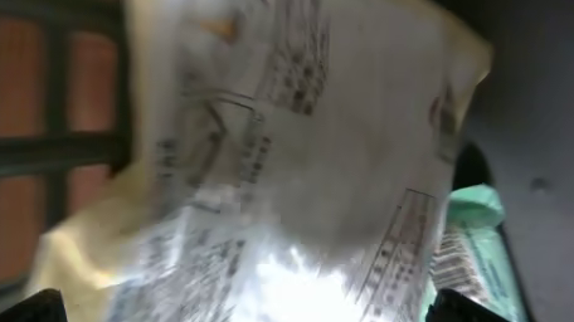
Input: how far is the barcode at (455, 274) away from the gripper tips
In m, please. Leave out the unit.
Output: 0.098
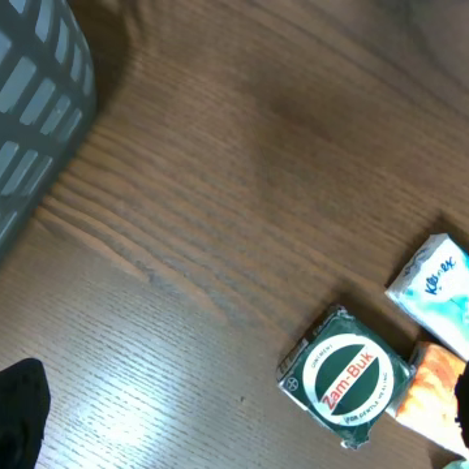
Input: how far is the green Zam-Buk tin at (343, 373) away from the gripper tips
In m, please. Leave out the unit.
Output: 0.183
